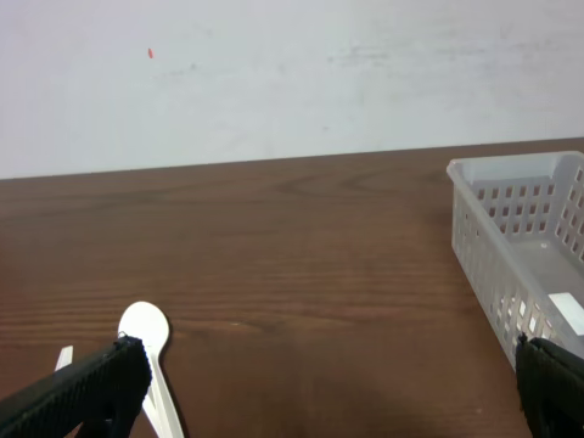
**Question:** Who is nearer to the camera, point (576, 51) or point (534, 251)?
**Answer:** Point (534, 251) is closer to the camera.

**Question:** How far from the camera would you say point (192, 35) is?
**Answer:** Depth: 21.3 inches.

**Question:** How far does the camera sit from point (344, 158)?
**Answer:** Its depth is about 23.6 inches.

